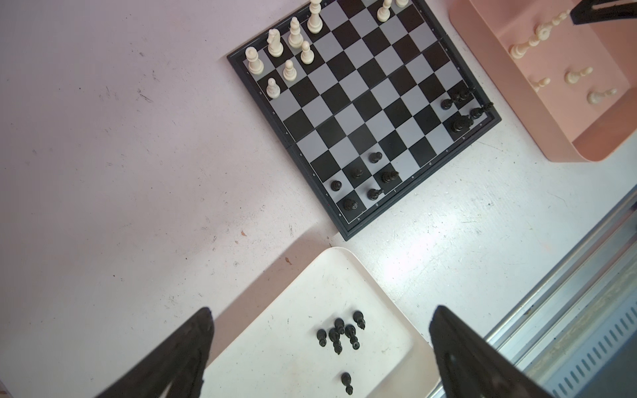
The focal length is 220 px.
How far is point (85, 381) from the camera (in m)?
0.256
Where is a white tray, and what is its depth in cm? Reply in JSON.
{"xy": [275, 362], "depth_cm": 26.9}
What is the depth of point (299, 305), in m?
0.274
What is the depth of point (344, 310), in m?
0.278
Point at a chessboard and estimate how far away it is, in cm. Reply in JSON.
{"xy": [359, 109], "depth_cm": 27.3}
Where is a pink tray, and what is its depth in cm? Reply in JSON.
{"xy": [578, 131], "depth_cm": 31.4}
